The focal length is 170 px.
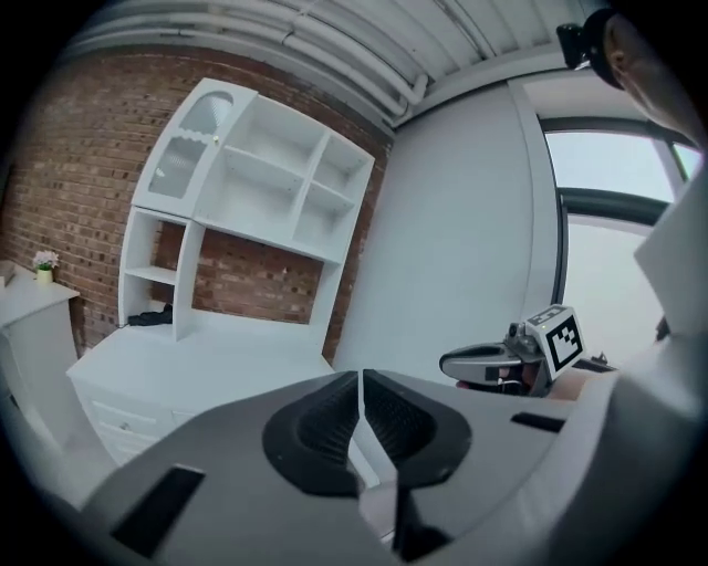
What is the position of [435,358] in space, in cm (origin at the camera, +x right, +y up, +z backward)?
(35.0, -33.2, -64.7)

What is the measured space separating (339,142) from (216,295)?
3.522 feet

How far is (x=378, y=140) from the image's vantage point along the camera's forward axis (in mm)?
1175

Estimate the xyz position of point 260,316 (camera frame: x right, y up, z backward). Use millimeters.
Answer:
(-584, -212, -942)

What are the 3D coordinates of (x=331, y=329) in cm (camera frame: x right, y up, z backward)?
(-17.9, -36.1, -123.2)

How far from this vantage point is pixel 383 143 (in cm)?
120.2

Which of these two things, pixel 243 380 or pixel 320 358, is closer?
pixel 243 380

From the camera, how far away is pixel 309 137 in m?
0.716

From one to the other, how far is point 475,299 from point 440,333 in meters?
0.205

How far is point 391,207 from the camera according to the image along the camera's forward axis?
1.113 m

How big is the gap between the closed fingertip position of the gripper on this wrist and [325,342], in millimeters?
1207

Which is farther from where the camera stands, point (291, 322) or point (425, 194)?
point (291, 322)

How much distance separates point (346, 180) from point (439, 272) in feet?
2.681

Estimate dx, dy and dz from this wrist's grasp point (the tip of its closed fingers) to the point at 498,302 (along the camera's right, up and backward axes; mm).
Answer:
(516, -19, -386)

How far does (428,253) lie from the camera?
0.799 metres

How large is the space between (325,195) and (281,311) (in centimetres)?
74.5

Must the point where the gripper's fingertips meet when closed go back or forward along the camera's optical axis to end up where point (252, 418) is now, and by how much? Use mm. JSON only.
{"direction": "back", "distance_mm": 60}

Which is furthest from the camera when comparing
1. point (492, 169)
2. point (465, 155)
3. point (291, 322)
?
point (291, 322)

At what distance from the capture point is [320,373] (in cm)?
68.3

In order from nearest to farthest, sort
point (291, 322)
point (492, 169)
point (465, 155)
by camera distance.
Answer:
point (492, 169) → point (465, 155) → point (291, 322)

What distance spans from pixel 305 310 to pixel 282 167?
2.791 feet

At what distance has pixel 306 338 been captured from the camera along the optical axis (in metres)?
0.973

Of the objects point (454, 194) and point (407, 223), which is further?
point (407, 223)

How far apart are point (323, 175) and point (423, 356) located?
1149 millimetres

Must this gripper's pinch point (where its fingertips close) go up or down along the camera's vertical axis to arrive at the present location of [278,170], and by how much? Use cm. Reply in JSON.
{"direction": "up", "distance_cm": 54.8}

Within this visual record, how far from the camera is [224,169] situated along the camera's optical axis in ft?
1.865

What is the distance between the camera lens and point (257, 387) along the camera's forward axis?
0.474 metres
